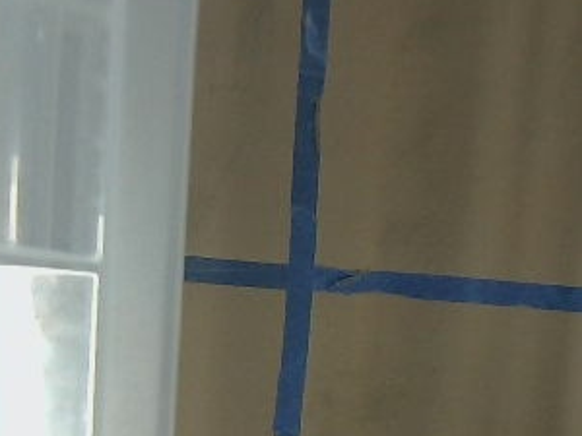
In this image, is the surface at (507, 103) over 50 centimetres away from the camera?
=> No
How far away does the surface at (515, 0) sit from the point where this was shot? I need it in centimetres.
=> 33.3
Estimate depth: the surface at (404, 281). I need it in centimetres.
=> 34.6
